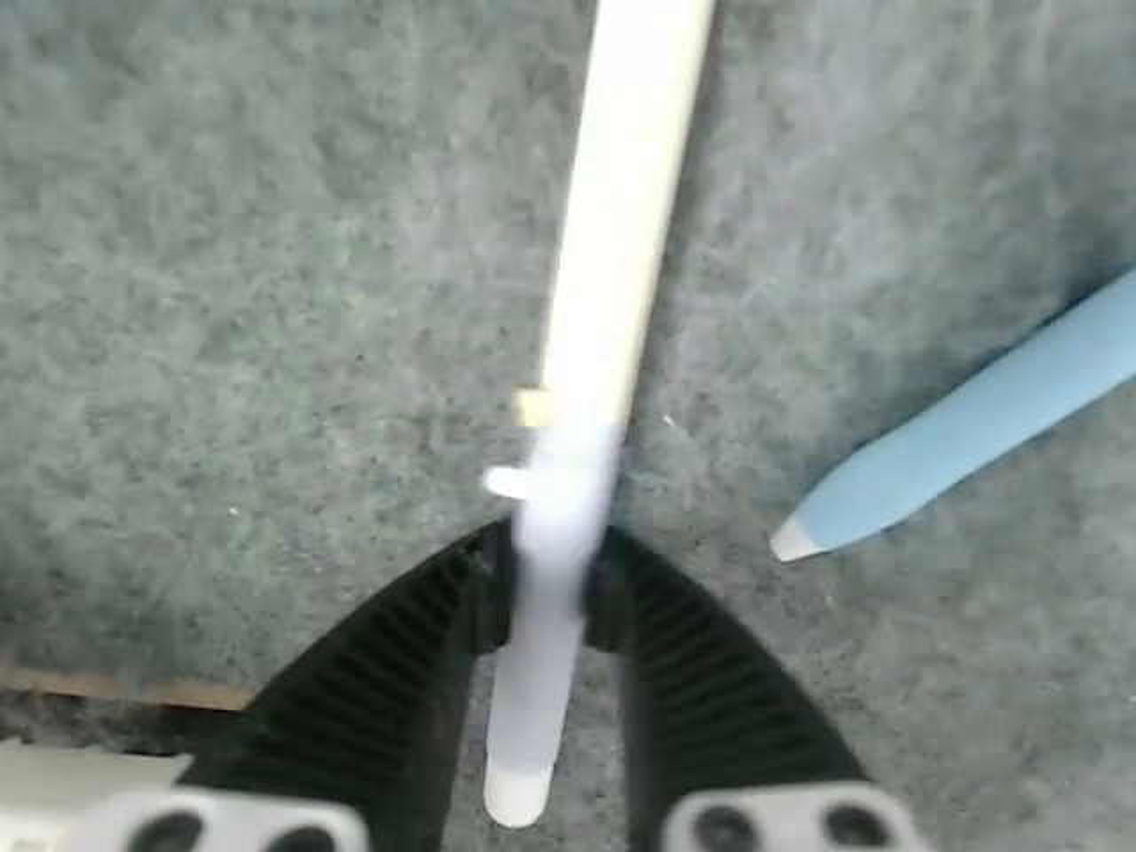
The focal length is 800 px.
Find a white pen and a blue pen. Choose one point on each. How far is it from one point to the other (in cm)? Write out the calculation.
White pen: pixel (613, 267), depth ≈ 9.5 cm
Blue pen: pixel (994, 426), depth ≈ 10.7 cm
Difference in the image plane ≈ 5.4 cm
Depth difference = 10.7 - 9.5 = 1.2 cm
Total distance = √(difference in the image plane² + depth difference²) = √(5.4² + 1.2²) = 5.5 cm
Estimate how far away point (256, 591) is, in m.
0.126
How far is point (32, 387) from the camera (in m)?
0.111
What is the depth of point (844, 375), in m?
0.111
